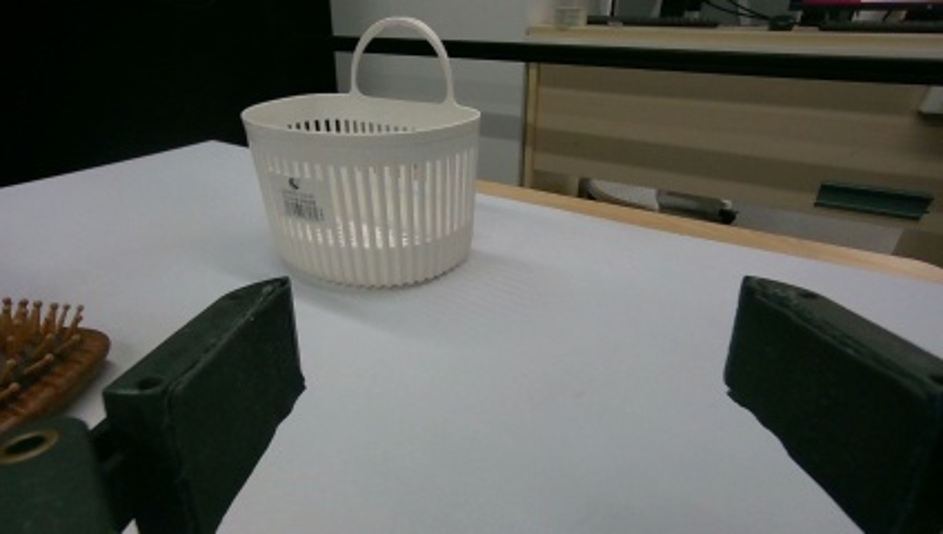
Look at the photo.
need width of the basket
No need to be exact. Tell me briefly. The basket: about 6 inches.
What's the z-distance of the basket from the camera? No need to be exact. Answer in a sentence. The depth is 11 inches.
